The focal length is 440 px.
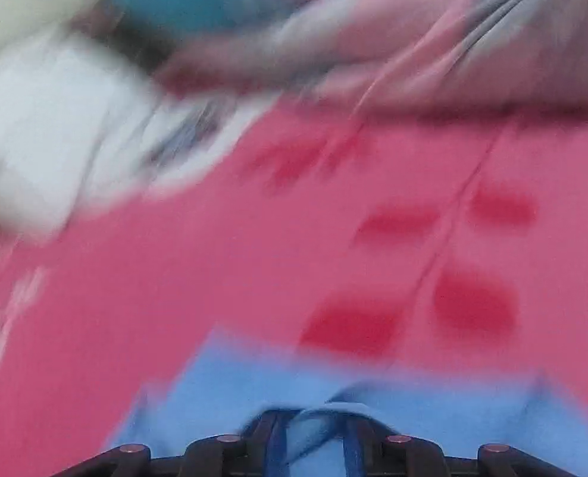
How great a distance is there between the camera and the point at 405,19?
346 mm

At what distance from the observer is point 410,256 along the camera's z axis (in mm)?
249

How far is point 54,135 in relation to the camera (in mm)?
435

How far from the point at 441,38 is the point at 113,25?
612 mm

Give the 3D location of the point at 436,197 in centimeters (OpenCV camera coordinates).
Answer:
(9.5, -3.0, 28.9)

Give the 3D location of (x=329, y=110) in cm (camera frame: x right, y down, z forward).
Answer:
(3.3, -12.6, 42.5)

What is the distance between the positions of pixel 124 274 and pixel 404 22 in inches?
12.04

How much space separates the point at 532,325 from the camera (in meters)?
0.190

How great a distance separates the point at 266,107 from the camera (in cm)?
48.9

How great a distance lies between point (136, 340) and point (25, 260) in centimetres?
21.5

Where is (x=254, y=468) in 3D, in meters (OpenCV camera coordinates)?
(-0.009, 0.050, 0.088)

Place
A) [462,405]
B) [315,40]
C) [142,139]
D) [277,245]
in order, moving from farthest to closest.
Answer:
[142,139] > [315,40] > [277,245] > [462,405]

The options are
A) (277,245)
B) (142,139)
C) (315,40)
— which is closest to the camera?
(277,245)

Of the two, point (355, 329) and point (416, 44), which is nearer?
point (355, 329)

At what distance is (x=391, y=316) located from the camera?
0.216m

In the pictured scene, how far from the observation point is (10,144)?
1.348 ft

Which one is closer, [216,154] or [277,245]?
[277,245]

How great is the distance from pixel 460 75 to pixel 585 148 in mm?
114

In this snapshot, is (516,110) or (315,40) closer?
(516,110)

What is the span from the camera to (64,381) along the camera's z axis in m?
0.228

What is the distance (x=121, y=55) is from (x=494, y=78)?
577 millimetres

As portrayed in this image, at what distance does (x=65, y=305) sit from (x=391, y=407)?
0.240m

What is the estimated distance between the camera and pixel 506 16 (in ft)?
0.910
